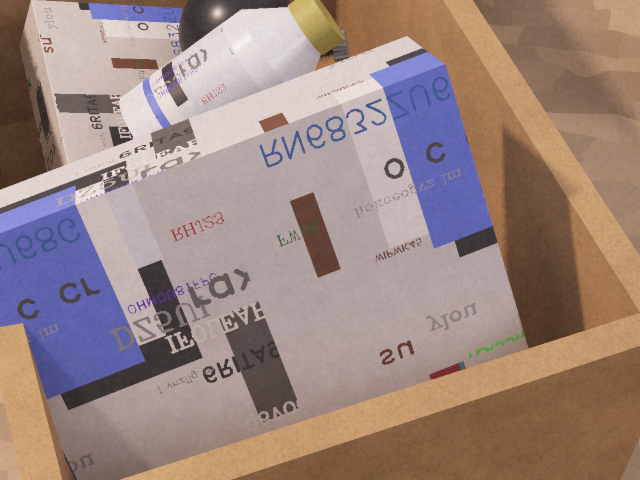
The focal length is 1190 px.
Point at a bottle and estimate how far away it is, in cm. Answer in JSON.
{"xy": [233, 64], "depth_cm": 57.3}
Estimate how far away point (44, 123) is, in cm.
64.5
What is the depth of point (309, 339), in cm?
49.8
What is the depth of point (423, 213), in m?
0.488
